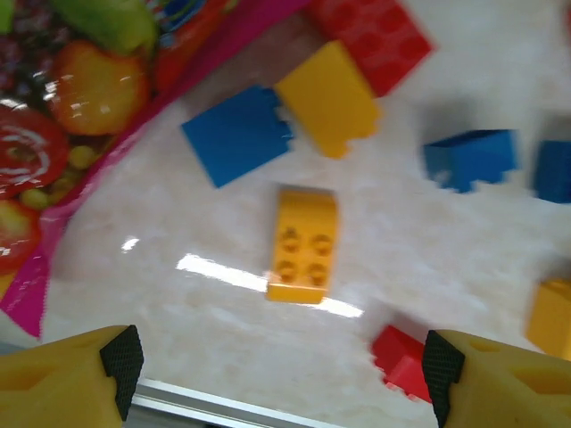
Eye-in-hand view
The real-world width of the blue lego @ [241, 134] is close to 1.5 inches.
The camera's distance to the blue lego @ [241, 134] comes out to 5.9 inches.
